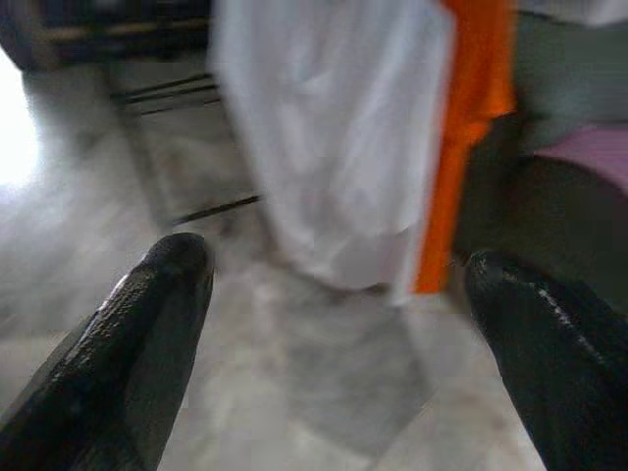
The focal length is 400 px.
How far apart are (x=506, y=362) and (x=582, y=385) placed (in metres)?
0.022

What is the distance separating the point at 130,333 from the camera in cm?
6.2

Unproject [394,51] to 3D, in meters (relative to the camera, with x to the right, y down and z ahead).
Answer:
(0.100, -0.242, 0.523)

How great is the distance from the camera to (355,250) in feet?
2.804

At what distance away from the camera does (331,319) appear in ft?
3.050

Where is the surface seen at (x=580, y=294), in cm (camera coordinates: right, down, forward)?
(4.6, 1.0, 7.1)

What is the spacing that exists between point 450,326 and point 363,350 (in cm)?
22.5

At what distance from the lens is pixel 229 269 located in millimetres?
1002

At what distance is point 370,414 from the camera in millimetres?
810

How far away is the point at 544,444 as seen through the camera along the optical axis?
0.072 metres

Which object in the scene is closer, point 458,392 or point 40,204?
point 458,392

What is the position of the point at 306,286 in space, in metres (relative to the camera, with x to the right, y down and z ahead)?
(-0.030, 0.123, 0.987)

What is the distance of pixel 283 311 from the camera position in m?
0.933

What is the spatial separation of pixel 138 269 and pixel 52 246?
1.131 m

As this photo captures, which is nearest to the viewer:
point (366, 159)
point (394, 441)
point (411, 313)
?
point (366, 159)

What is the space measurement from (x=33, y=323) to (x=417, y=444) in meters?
0.849

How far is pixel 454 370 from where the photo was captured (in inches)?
34.57

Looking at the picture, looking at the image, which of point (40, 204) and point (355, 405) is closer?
point (355, 405)

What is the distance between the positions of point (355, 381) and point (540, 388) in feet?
2.693

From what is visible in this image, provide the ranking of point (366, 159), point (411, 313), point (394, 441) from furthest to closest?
point (411, 313) > point (394, 441) > point (366, 159)

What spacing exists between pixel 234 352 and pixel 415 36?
0.686 m

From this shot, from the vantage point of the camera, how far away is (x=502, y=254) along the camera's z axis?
90 mm

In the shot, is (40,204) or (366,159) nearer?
(366,159)
